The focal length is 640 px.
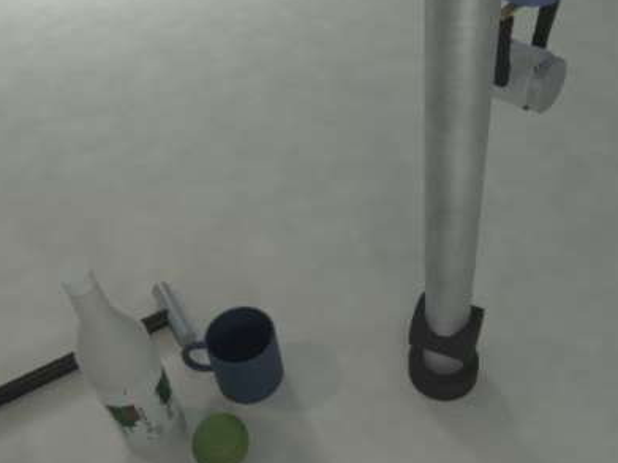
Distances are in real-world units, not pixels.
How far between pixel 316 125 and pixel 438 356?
61.4cm

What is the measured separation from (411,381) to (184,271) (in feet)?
1.301

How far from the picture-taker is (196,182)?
115.9cm

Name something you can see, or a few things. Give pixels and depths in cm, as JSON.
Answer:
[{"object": "ball", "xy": [220, 443], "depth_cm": 73.2}, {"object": "mug", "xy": [239, 345], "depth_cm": 88.3}, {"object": "hammer", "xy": [67, 364], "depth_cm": 87.7}, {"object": "bottle", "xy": [122, 367], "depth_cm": 66.5}]

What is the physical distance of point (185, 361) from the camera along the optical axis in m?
0.832

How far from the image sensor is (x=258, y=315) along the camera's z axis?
833mm

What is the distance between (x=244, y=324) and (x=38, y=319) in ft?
1.088

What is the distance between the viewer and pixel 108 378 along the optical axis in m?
0.668

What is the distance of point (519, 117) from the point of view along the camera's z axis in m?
1.211

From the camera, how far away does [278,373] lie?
0.836 metres

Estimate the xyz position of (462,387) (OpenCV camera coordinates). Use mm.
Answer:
(190, 193, 788)

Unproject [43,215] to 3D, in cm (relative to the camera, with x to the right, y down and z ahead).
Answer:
(-45.9, -2.8, 113.2)

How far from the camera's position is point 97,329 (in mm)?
644

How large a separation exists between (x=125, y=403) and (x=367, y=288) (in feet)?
1.275

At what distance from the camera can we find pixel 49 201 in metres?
1.158
